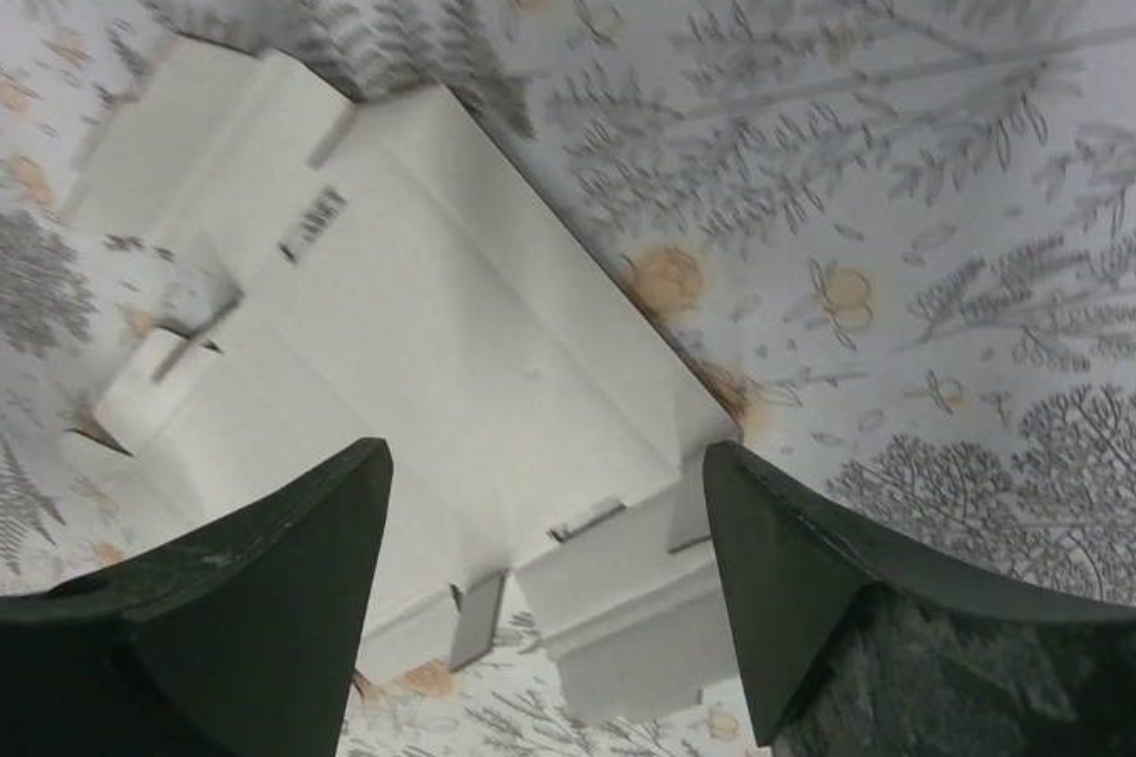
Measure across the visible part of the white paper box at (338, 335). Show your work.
True size ≈ 23.8 cm
Endpoints: (137, 102), (627, 669)
Apparent size = √((627 - 137)² + (669 - 102)²) = 749 px
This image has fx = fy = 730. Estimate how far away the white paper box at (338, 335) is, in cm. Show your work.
Distance from the camera = focal length × true size / apparent size = 730 × 23.8 / 749 = 23.2 cm
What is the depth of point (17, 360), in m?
0.282
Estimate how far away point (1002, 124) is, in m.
0.152
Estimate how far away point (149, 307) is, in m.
0.248
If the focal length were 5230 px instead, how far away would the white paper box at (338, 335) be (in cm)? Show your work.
Distance from the camera = focal length × true size / apparent size = 5230 × 23.8 / 749 = 166.2 cm
